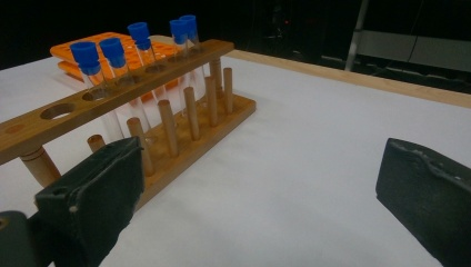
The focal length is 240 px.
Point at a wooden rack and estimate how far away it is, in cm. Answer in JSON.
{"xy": [183, 141], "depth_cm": 25.2}
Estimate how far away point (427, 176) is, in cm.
7.0
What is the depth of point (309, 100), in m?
0.343
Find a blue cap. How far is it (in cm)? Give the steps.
Location: (110, 45)
Edge pixels: (104, 56), (123, 49)
Apparent size = √((123 − 104)² + (56 − 49)²) = 20 px
Physical size ≈ 1.5 cm
Depth = focal length × physical size / apparent size = 240 × 1.5 / 20 = 18.0 cm
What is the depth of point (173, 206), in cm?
20.6
